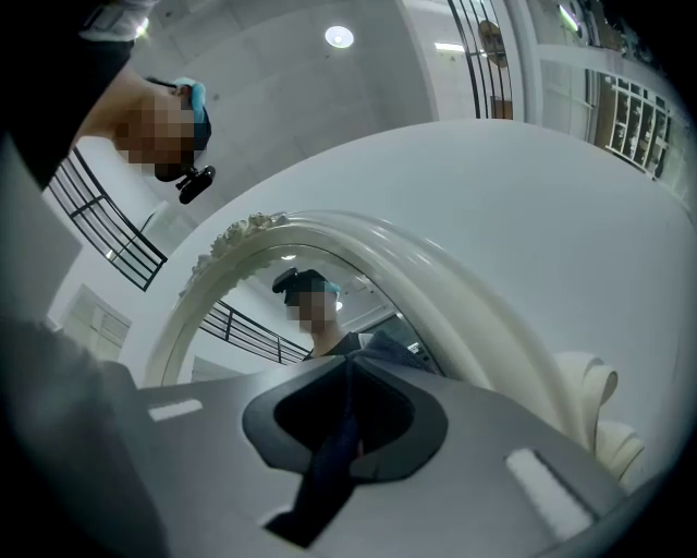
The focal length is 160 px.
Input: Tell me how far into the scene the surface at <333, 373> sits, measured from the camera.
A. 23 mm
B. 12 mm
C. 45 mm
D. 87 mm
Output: D
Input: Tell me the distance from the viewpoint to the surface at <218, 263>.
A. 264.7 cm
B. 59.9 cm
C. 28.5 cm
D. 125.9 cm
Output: C
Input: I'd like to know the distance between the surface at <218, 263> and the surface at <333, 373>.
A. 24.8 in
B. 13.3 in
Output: B
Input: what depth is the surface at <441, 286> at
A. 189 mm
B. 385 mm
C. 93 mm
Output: C
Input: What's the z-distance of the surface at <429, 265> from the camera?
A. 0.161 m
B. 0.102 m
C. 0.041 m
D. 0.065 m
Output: B
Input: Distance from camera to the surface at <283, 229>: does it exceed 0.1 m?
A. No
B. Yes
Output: B
